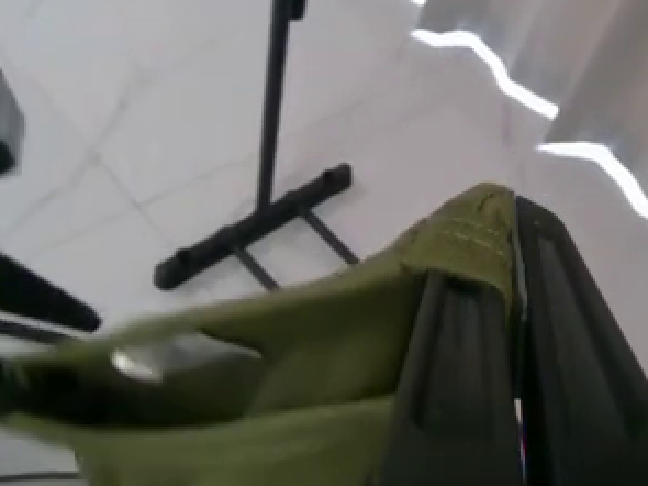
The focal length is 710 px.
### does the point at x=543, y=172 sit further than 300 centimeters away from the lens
No

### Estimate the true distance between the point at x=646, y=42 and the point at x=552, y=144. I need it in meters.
0.302

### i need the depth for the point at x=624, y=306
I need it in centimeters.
127.8

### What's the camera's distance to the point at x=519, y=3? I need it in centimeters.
147.5

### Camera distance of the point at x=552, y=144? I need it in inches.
58.5

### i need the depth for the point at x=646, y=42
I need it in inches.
49.4

